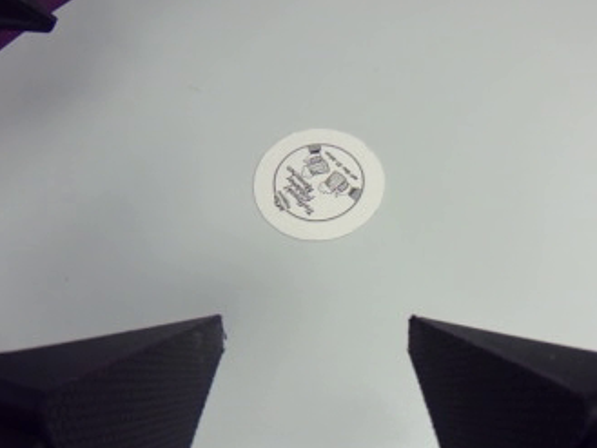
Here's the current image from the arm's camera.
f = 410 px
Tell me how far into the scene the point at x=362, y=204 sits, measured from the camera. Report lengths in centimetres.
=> The depth is 30.8 centimetres.
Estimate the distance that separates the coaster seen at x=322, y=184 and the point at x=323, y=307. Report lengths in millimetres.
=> Close to 97 millimetres.
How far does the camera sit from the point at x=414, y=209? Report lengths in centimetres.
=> The point at x=414, y=209 sits about 30.1 centimetres away.
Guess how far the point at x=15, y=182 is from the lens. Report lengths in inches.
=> Approximately 14.3 inches.
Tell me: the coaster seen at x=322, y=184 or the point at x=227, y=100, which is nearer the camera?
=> The nearer one is the coaster seen at x=322, y=184.
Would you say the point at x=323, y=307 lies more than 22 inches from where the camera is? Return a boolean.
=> false
